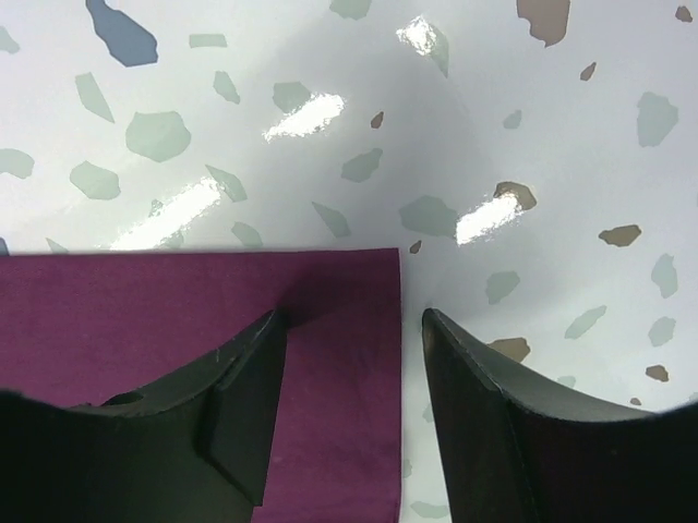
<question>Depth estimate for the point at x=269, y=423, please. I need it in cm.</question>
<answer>12.4 centimeters.</answer>
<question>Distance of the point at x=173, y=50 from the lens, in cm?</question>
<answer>12.2 centimeters.</answer>
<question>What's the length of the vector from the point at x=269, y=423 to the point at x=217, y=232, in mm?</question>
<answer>63 millimeters.</answer>
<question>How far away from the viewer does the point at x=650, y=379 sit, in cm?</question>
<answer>16.0 centimeters.</answer>
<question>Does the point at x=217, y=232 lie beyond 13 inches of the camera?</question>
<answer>No.</answer>
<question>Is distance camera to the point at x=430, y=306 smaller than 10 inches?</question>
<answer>Yes.</answer>
